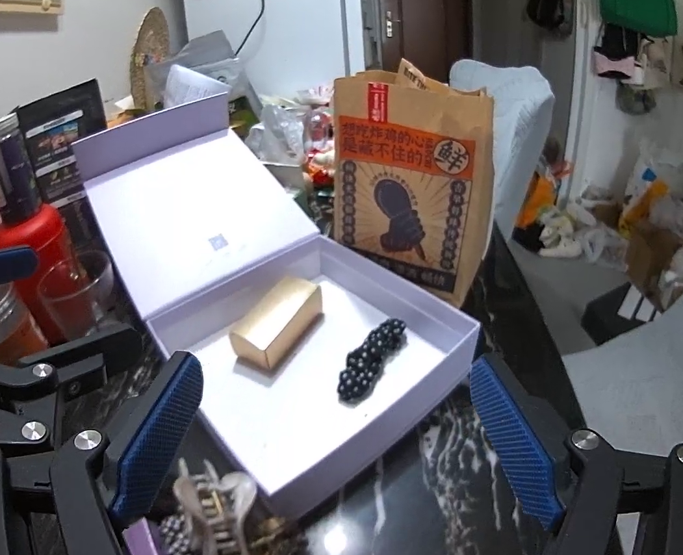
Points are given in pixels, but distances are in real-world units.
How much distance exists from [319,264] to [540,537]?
0.376m

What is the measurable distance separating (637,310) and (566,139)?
3.421 feet

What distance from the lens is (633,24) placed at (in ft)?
3.693

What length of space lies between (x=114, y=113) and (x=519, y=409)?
34.35 inches

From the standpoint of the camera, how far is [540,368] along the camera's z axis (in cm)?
35.3

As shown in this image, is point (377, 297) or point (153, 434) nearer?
point (153, 434)

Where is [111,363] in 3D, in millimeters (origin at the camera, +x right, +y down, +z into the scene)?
(-83, 33, 126)

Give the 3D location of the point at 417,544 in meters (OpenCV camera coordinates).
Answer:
(0.054, 0.191, 0.235)

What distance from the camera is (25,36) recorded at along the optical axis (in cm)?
44.7

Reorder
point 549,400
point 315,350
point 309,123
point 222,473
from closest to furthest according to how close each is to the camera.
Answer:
1. point 222,473
2. point 549,400
3. point 315,350
4. point 309,123

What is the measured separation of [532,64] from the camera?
2129 millimetres

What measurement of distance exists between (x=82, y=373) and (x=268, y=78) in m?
1.098

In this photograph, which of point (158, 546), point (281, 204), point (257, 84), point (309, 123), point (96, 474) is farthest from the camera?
point (257, 84)

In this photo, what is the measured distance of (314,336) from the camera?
408 mm

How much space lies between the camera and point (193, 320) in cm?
39.1

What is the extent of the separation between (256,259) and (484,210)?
9.54 inches

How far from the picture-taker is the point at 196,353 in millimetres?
392

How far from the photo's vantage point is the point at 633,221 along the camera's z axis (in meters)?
1.608

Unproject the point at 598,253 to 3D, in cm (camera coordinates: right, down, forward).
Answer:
(124.3, -9.4, 165.2)

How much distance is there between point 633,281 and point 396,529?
177.5 cm

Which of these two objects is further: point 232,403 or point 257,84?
point 257,84

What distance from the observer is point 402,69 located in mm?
360

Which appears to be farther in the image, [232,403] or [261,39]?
[261,39]
